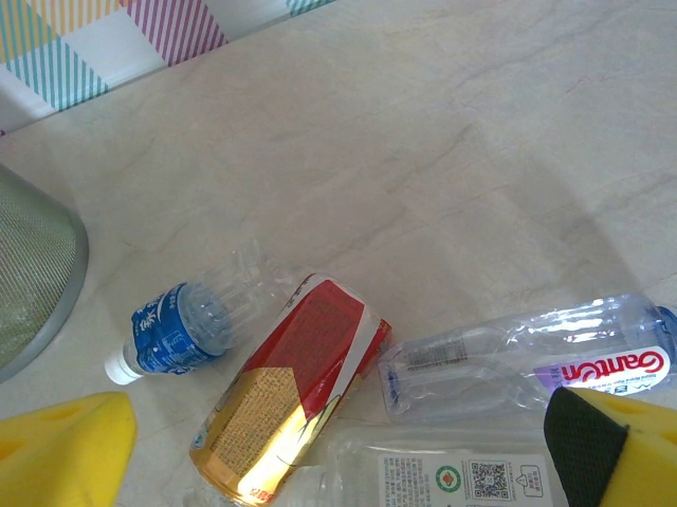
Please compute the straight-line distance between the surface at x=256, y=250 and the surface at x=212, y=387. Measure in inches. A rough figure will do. 5 in
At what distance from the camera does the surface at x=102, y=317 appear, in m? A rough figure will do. 0.39 m
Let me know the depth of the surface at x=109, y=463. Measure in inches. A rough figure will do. 3 in
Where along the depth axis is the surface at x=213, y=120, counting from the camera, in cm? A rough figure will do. 46 cm
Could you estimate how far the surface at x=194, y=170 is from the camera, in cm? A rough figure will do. 44 cm
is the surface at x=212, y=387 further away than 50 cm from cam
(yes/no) no
